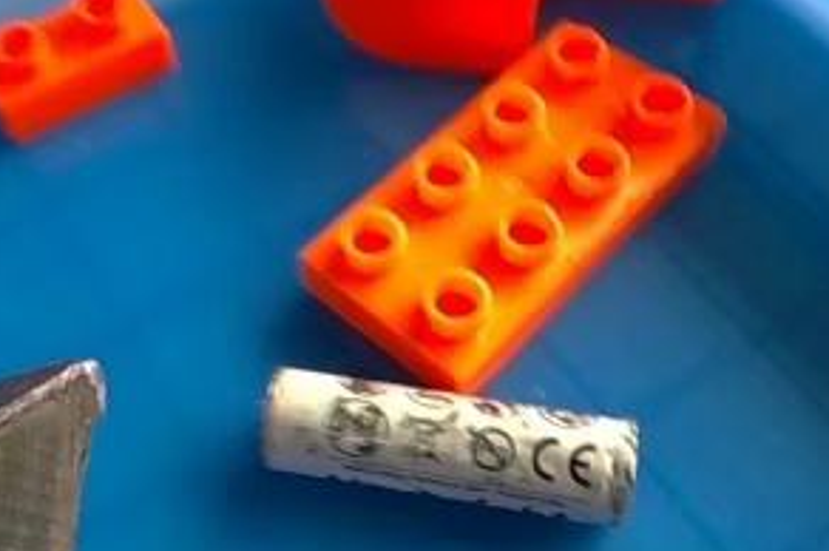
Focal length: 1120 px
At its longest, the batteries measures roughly 0.050 metres.
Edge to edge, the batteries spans 0.014 metres.
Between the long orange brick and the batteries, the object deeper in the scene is the long orange brick.
